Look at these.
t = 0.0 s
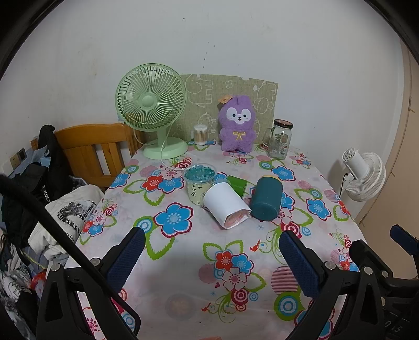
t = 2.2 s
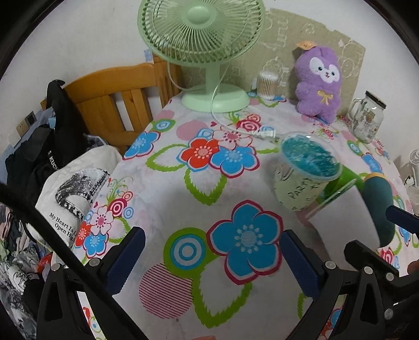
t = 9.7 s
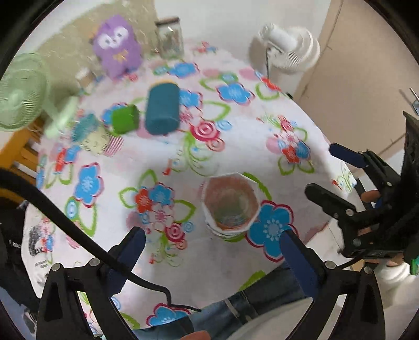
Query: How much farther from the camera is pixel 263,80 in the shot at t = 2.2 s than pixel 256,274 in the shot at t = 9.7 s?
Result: 0.142 meters
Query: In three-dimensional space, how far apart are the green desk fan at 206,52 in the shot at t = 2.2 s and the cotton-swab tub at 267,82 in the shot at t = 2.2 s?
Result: 0.211 meters
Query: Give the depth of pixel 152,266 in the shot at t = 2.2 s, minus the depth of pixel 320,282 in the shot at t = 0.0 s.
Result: 0.092 meters
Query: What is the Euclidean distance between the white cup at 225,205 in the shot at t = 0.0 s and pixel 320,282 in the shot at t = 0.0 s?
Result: 0.234 meters
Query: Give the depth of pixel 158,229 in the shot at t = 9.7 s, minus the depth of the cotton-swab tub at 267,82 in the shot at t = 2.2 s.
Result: -0.118 meters
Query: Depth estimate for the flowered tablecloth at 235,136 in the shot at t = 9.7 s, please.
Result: 0.279 meters
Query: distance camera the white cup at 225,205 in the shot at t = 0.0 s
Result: 0.286 meters
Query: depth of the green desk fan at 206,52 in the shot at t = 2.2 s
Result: 0.207 meters
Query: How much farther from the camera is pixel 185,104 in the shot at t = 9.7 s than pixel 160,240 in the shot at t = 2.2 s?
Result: 0.143 meters
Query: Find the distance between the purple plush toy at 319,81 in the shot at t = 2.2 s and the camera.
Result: 0.264 meters
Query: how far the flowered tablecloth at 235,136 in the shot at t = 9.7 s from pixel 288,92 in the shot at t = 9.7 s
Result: 1.308 meters
